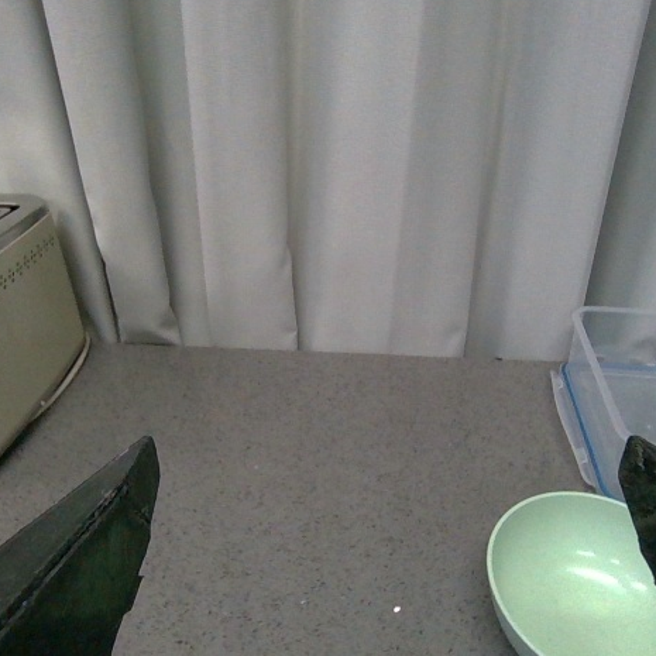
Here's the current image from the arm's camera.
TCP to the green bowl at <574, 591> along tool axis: 0.16 m
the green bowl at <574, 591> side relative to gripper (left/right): right
